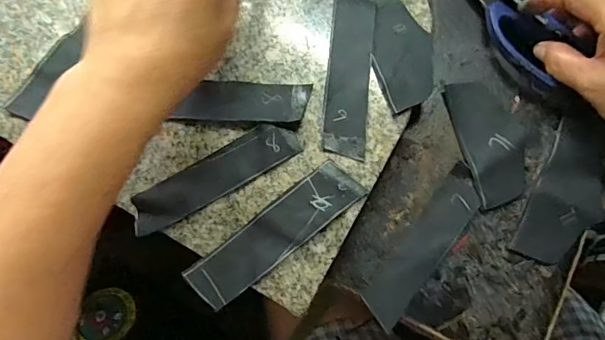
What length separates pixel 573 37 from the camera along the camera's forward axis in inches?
12.38

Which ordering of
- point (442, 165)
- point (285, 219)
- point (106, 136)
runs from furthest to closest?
1. point (442, 165)
2. point (285, 219)
3. point (106, 136)

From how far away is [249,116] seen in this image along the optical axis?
0.297m

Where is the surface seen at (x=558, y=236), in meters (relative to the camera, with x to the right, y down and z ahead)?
(0.170, 0.045, 0.294)

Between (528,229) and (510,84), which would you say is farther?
(510,84)

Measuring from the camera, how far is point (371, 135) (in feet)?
0.970

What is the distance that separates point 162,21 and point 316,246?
157mm

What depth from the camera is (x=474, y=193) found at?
30.0 centimetres

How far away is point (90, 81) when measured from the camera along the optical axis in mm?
208

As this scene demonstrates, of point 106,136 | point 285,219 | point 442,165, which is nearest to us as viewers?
point 106,136

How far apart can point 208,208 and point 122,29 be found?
0.119 metres

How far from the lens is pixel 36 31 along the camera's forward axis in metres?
0.312

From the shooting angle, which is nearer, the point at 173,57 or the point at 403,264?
the point at 173,57

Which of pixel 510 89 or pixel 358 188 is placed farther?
pixel 510 89

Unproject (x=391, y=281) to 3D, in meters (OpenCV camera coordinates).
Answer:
(0.059, 0.074, 0.291)

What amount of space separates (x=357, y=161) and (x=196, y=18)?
13.3cm

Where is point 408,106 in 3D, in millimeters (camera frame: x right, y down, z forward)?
(72, -43, 299)

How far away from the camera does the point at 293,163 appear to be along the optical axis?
0.954 feet

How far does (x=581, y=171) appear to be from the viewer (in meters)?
0.300

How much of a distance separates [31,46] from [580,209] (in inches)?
15.50

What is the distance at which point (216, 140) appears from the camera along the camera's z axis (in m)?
0.296

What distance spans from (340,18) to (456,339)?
0.756 ft

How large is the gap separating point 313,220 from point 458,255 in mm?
101
